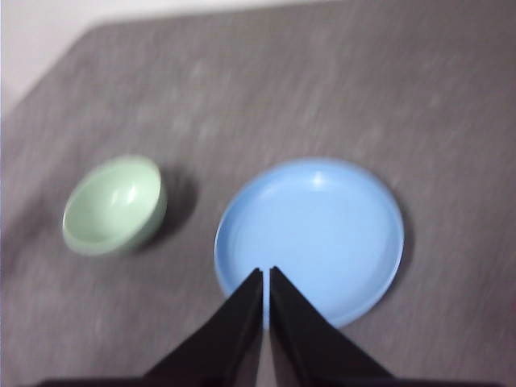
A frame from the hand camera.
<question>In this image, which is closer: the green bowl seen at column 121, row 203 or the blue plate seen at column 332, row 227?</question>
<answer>The blue plate is nearer.</answer>
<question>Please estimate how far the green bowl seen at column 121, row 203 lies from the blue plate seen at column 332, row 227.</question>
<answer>Approximately 29.7 cm.</answer>
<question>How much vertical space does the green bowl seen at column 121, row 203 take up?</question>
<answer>I'd say 5.3 cm.</answer>
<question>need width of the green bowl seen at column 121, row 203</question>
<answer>Something like 13.8 cm.</answer>
